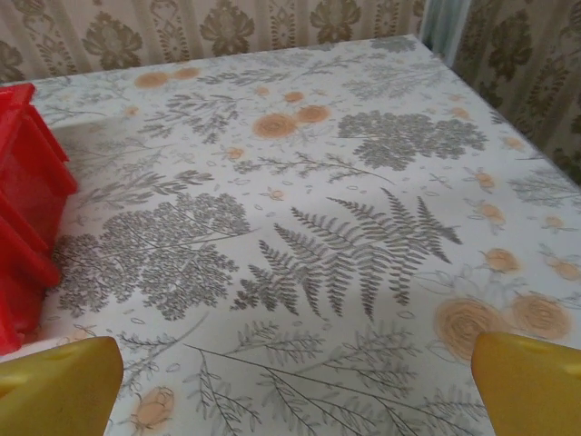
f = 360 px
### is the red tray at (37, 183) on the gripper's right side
nope

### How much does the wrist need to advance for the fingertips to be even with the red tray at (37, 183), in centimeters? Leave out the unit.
15.9

